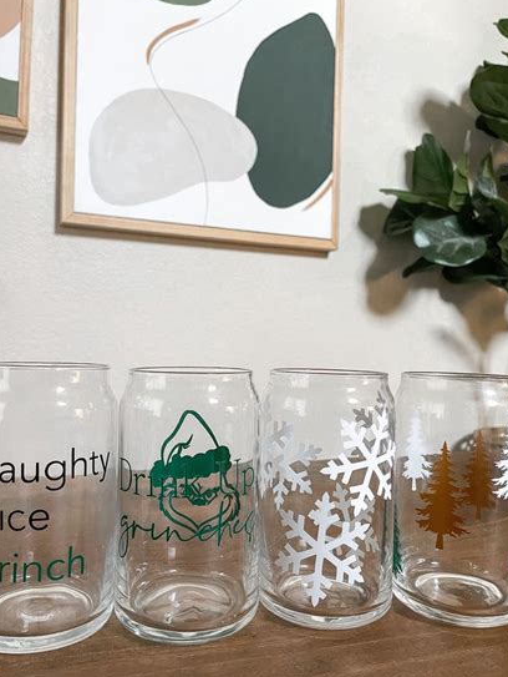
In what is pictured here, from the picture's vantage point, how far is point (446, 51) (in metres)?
1.31

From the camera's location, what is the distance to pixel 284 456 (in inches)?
17.3

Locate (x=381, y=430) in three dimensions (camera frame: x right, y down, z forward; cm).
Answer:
(10, 7, 44)

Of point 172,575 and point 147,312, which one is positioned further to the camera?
point 147,312

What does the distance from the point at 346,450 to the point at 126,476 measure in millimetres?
160

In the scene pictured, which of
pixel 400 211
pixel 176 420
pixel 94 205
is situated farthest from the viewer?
pixel 400 211

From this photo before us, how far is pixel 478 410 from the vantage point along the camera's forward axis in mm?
444

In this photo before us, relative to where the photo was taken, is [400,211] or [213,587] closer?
[213,587]

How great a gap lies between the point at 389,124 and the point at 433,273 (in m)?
0.33

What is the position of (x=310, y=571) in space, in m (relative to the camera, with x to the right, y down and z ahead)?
(0.04, 0.17, 0.42)

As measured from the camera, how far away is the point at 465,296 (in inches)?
52.1

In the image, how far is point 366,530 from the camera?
43 centimetres

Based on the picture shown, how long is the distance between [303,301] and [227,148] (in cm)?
32

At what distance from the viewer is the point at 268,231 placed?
1.10 metres

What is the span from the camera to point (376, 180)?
1228 mm

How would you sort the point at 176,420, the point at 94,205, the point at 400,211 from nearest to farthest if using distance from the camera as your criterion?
the point at 176,420
the point at 94,205
the point at 400,211

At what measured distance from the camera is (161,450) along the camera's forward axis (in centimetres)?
40

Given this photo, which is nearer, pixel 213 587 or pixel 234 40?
pixel 213 587

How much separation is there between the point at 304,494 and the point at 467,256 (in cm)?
86

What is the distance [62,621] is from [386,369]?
956 millimetres

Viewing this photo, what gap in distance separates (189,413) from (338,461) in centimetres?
11

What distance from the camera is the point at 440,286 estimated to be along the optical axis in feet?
4.25

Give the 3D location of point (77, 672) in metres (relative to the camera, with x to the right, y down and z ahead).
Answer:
(-0.11, 0.20, 0.35)
